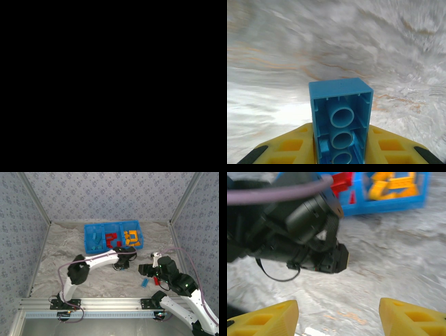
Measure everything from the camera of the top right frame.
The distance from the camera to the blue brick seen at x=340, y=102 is 0.07 m.
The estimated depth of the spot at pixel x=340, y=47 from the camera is 0.13 m.
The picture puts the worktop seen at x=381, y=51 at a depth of 0.13 m.
